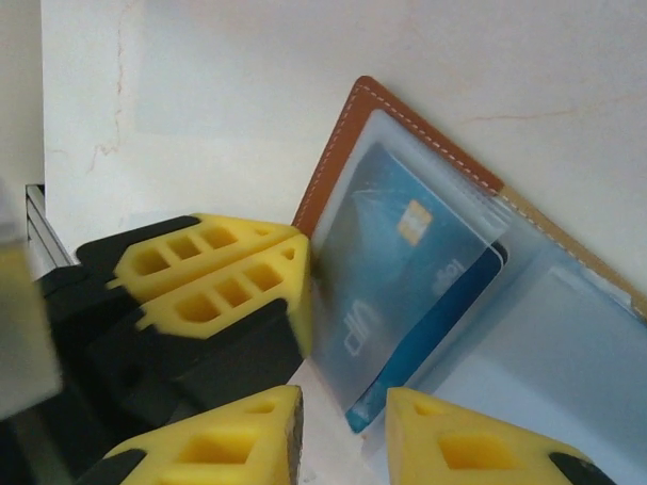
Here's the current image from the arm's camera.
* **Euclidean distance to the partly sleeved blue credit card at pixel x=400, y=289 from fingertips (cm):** 4.1
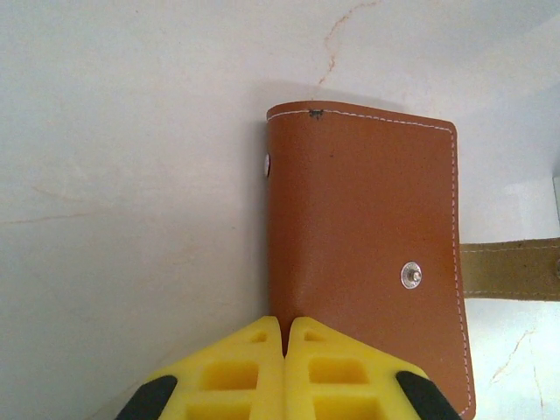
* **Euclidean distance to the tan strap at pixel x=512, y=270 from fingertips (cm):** 7.9
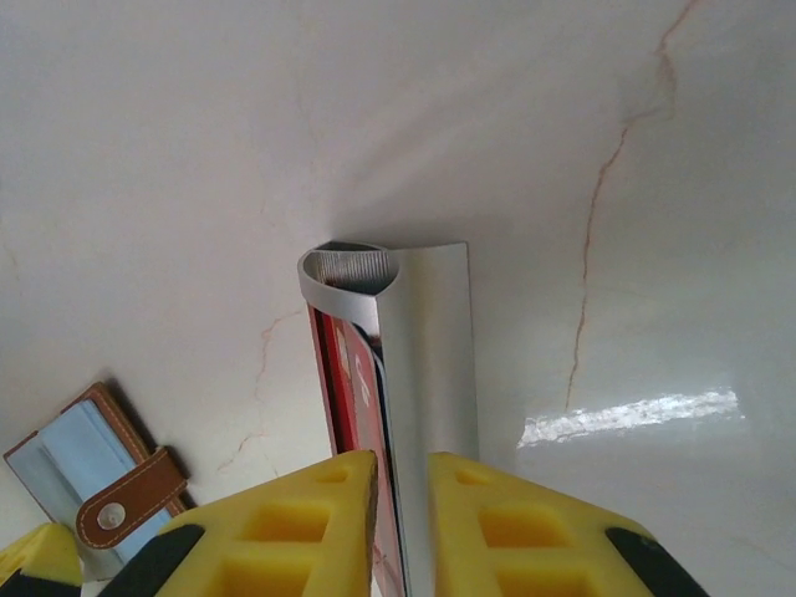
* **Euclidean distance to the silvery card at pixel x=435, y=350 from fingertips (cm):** 4.0
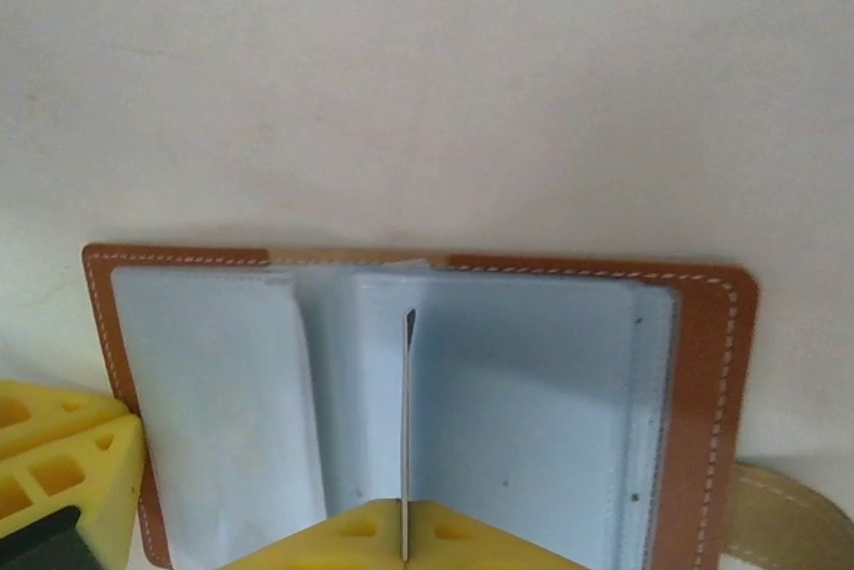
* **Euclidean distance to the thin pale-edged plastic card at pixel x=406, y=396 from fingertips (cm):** 3.7
